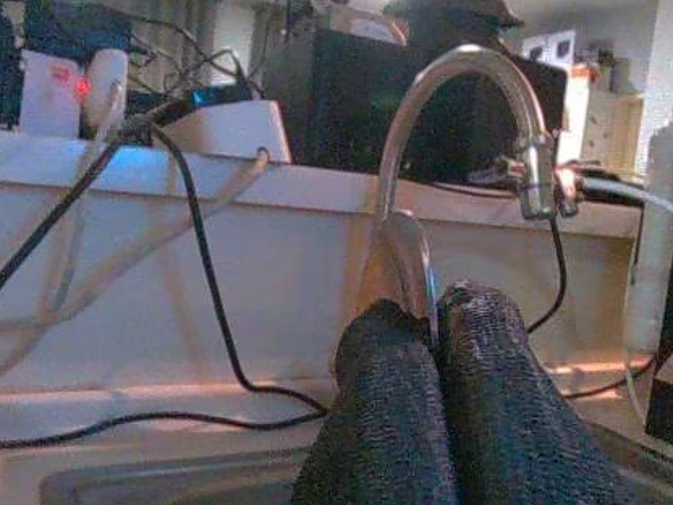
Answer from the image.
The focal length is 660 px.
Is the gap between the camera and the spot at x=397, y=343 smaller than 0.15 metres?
Yes.
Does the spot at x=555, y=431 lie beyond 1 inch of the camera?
Yes.
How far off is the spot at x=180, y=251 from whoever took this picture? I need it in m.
0.514 metres.
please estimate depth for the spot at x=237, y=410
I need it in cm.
55.1 centimetres.
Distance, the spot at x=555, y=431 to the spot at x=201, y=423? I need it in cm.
51.0 centimetres.
